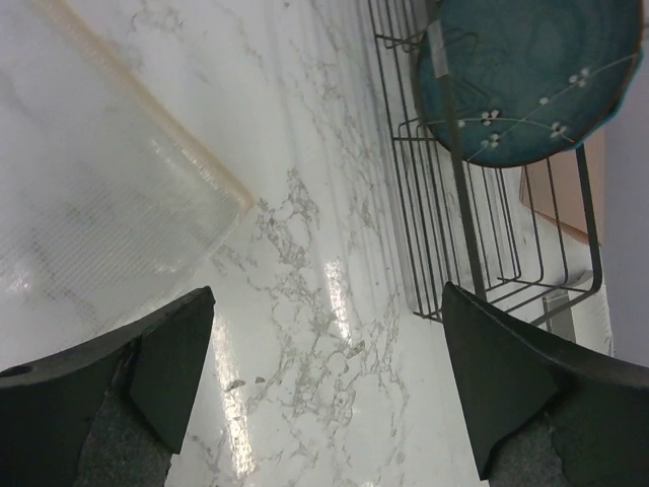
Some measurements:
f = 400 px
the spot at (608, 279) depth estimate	819 mm
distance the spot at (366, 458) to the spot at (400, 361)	102 mm
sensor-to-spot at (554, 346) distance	88 mm
